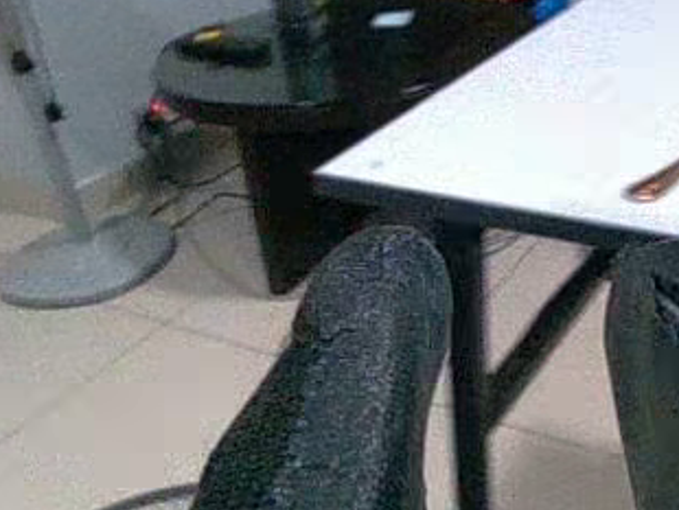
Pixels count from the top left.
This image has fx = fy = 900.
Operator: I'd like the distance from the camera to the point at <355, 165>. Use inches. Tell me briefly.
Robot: From the lens, the point at <355, 165> is about 22.2 in away.
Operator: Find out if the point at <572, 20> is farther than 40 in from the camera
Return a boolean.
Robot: false
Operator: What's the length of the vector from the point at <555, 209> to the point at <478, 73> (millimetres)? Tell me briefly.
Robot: The point at <478, 73> lies at a distance from the point at <555, 209> of about 243 mm.
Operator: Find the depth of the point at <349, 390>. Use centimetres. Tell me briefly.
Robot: In camera coordinates, the point at <349, 390> has a depth of 6.8 cm.
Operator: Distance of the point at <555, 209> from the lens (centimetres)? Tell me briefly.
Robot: The camera sees the point at <555, 209> at a depth of 46.8 cm.
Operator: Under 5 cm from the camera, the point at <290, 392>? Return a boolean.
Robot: false
